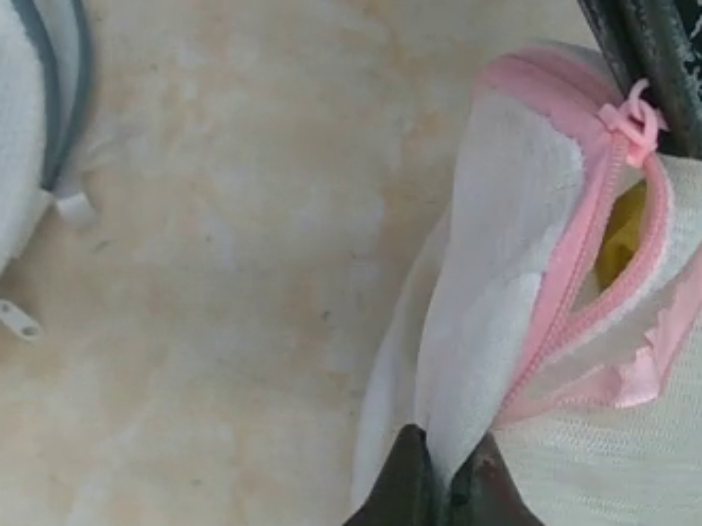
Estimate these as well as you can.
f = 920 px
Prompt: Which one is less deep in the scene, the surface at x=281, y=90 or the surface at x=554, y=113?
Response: surface at x=554, y=113

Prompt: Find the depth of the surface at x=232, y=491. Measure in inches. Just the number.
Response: 12.1

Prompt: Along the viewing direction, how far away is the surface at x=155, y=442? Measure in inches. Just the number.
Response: 12.4

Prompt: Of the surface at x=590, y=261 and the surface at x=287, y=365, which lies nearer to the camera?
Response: surface at x=590, y=261

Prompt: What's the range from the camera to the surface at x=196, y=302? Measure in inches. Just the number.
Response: 12.6

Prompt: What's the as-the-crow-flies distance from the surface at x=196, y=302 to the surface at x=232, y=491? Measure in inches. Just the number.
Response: 2.6

